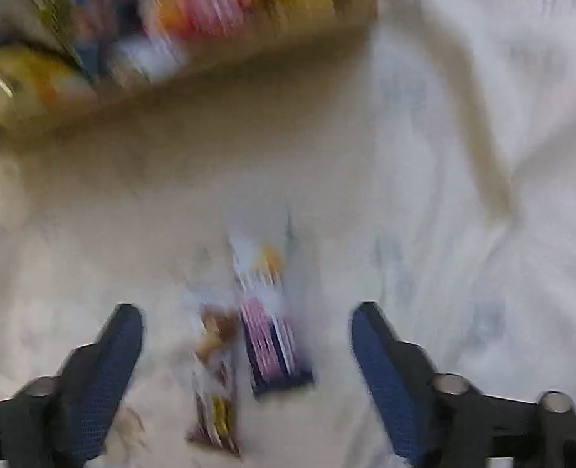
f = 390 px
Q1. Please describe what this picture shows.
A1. The picture shows two narrow, multicoloured packets lying on pale, wrinkled fabric between dark gripper fingers, with part of a container of colourful items at the top edge.

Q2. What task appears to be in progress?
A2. Picking up small packets

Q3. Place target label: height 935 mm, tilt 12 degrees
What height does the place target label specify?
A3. 935 mm

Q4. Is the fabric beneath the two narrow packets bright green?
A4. No, the fabric is a pale whitish colour.

Q5. For this photo, is point (459, 103) or the bed sheet @ (545, 106) closer to the camera?
A5. the bed sheet @ (545, 106)

